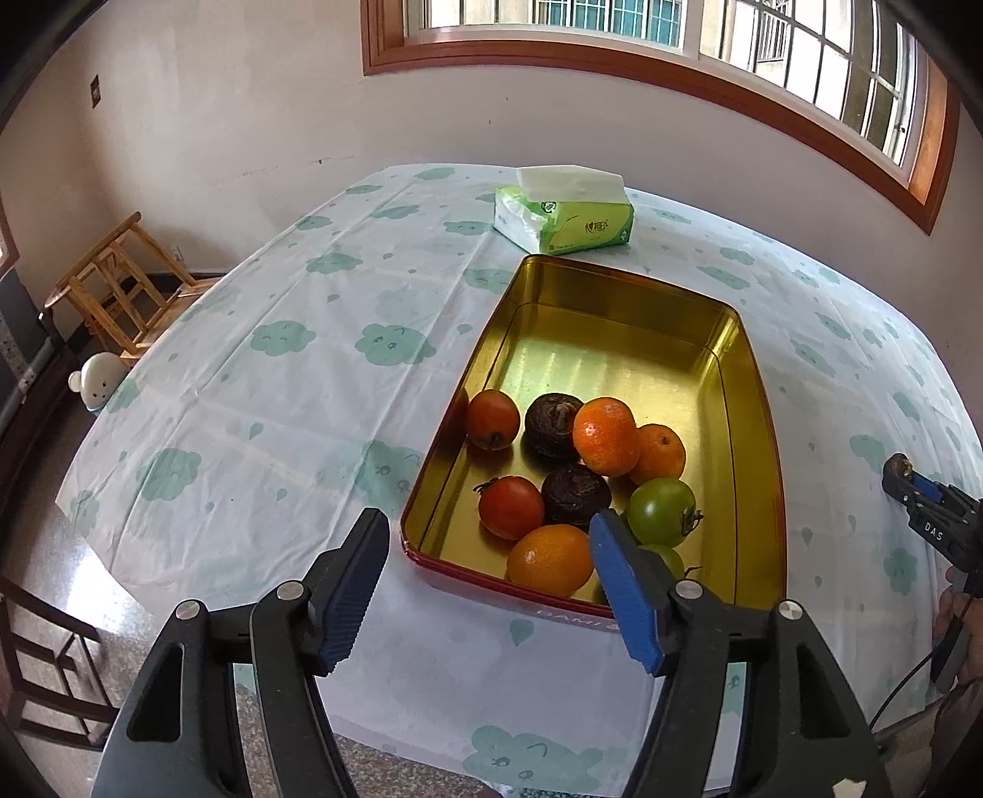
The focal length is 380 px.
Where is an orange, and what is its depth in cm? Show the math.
Position in the image: (606, 433)
Opposite edges: (592, 399), (619, 476)
Span in pixels = √((619 - 592)² + (476 - 399)²) = 82 px
True span ≈ 4.0 cm
Depth = focal length × true span / span in pixels = 380 × 4.0 / 82 = 18.5 cm
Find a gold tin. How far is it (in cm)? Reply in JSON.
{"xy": [588, 331], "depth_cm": 29.0}
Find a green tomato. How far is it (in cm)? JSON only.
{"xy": [663, 514], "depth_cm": 16.5}
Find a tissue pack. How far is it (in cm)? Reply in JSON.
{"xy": [561, 209], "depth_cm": 33.0}
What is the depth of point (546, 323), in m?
0.29
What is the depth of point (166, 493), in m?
0.19
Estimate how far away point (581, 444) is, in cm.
18.0
